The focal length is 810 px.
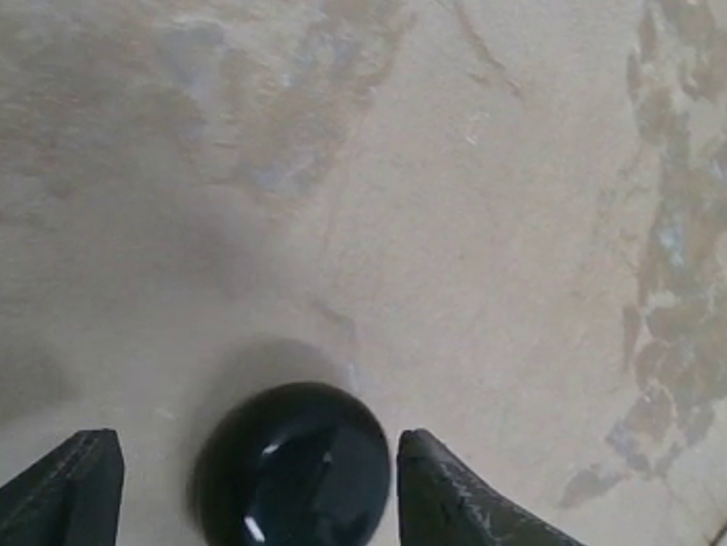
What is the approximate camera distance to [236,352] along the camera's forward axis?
18.0cm

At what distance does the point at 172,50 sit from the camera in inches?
6.27

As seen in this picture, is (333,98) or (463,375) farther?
(463,375)

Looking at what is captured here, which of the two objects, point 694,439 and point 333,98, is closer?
point 333,98

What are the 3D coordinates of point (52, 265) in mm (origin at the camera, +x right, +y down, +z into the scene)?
(-60, -1, 151)

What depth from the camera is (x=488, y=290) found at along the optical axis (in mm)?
229

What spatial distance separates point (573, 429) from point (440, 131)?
0.380 ft

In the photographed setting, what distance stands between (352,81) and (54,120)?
0.070 meters

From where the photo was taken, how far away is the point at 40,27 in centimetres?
14.3

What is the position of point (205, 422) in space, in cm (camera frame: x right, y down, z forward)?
(-3.6, 3.4, 17.8)

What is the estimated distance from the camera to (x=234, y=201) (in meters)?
0.174

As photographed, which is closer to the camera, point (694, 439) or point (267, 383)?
point (267, 383)

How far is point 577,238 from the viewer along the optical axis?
0.822 ft

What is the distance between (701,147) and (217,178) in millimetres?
186

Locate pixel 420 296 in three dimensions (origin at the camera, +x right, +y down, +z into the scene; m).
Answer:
(0.015, 0.006, 0.213)

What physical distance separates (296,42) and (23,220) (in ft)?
0.231

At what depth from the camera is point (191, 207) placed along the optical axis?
0.549 feet

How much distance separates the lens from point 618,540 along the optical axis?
298 millimetres

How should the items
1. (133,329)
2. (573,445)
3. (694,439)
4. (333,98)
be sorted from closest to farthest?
(133,329) < (333,98) < (573,445) < (694,439)

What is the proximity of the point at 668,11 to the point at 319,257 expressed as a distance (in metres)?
0.147

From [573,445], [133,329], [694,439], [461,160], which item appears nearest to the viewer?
[133,329]

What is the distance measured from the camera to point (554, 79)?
0.761 ft
